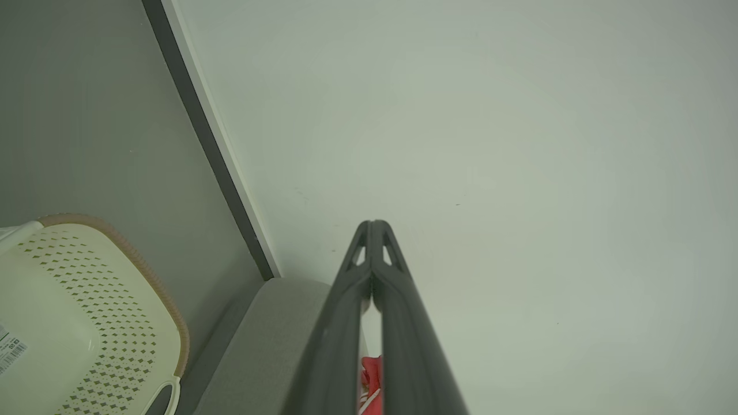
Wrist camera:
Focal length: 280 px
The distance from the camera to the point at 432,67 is 20.4 in.
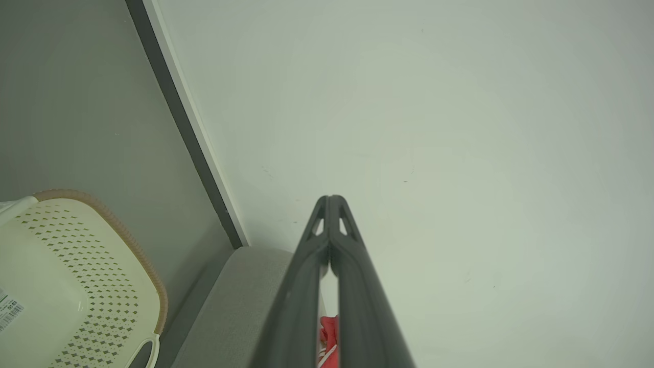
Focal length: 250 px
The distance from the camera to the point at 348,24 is 17.8 in.
